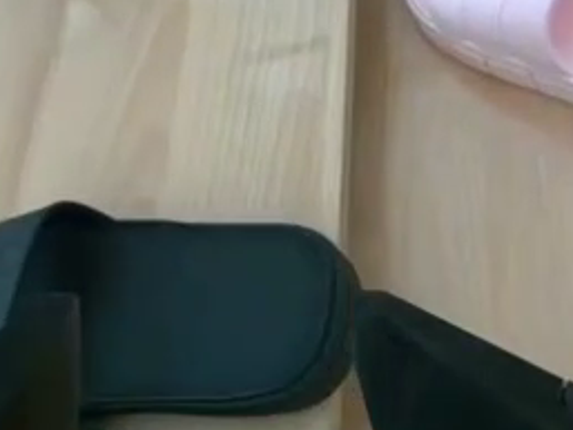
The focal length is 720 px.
**Need depth of the point at (x=538, y=377) from the camera. A rough figure will do. Say it as you would aloud.**
Eight centimetres.

**Checking: how far is the point at (x=54, y=264) from the point at (x=152, y=34)? A rough figure will do. Say it as you would aloud.**
Eighteen centimetres.

**Tell me the distance between the point at (x=204, y=52) and the point at (x=538, y=377). A rough figure will do. Say it as you would aloud.**
Thirty-four centimetres.

**Which of the two, the point at (x=204, y=52) or the point at (x=453, y=419), is further from the camera?**
The point at (x=204, y=52).

**please estimate depth for the point at (x=54, y=264)
A rough figure will do. Say it as you would aloud.**
Thirty centimetres.

**depth of the point at (x=152, y=34)
A rough figure will do. Say it as you would aloud.**
Forty-two centimetres.

